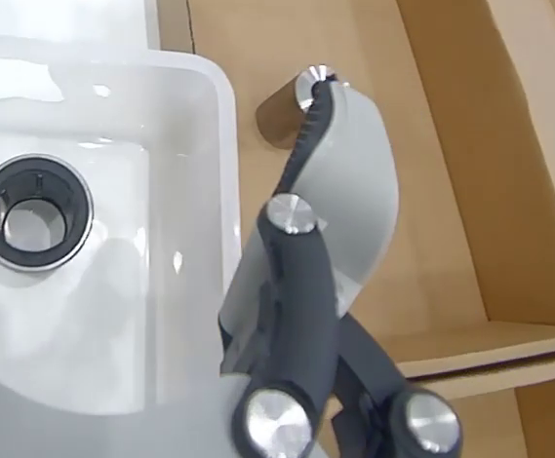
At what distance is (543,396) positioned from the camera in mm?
354

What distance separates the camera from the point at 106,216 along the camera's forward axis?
0.875ft

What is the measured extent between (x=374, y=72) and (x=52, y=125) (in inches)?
9.36

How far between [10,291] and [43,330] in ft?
0.09

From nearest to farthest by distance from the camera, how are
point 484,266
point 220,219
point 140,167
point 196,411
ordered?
point 196,411 < point 220,219 < point 140,167 < point 484,266

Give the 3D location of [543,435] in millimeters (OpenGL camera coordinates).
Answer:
(154, -119, -357)

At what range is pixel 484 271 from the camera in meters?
0.36

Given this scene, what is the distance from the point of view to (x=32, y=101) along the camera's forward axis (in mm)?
211

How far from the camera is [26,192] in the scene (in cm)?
21.5

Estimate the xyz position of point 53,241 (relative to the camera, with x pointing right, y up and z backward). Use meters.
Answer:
(-0.124, -0.011, -0.252)

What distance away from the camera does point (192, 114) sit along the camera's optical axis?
0.22 metres

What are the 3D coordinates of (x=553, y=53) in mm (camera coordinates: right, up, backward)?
(221, 141, -419)

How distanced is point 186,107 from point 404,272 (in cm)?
18.8

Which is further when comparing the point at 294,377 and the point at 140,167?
the point at 140,167

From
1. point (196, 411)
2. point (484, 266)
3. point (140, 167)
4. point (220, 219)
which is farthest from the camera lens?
point (484, 266)

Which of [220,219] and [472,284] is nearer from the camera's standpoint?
[220,219]

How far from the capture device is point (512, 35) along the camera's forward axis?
341mm

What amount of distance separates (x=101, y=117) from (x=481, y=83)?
253 mm

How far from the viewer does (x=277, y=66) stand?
12.86 inches

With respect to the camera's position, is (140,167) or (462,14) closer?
(140,167)

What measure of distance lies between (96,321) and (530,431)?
276mm

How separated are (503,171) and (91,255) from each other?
0.26m

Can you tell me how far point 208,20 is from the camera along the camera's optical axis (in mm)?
308
